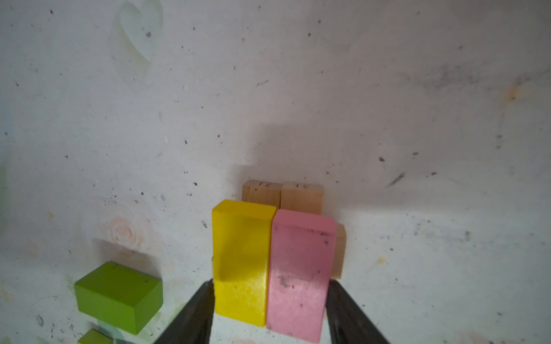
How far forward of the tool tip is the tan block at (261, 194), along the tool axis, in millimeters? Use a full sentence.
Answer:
Looking down the gripper's axis, the fingertips are behind the tan block at (261, 194) by 41 mm.
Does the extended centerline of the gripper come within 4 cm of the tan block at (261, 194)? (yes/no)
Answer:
Yes.
